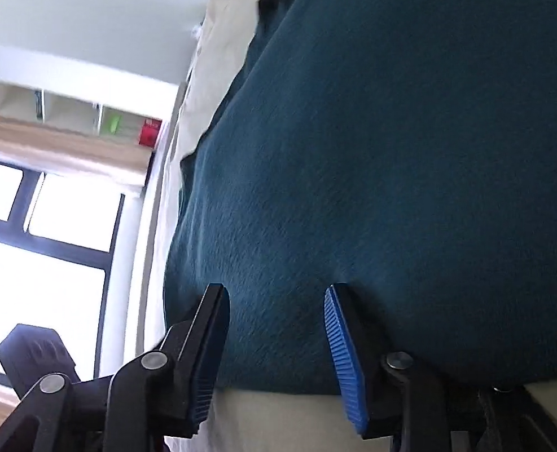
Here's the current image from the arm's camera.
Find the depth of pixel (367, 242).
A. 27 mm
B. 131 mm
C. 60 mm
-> B
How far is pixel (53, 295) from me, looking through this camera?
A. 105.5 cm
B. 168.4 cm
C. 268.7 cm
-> C
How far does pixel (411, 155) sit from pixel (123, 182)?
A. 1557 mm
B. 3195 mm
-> B
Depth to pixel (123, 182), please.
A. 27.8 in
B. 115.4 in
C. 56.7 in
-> B
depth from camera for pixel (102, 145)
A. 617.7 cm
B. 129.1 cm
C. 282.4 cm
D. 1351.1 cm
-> C
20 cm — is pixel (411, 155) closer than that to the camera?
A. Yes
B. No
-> A
